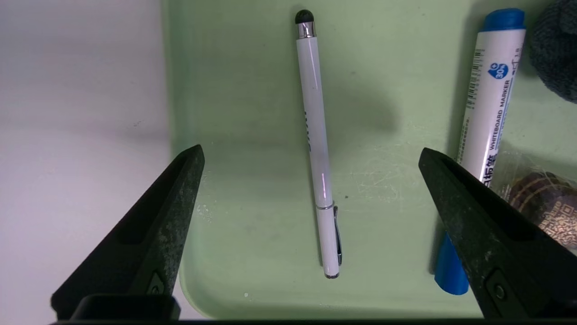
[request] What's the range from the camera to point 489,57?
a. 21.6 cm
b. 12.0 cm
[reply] b.
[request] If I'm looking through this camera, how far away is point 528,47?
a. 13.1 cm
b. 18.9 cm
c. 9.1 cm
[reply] a.
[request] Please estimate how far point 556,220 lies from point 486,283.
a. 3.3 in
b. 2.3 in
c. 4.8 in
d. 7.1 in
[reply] a.
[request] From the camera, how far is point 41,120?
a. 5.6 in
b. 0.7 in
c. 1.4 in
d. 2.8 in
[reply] a.
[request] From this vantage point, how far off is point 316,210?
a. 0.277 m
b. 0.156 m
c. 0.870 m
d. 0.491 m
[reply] b.
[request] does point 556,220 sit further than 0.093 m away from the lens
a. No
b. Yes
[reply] b.
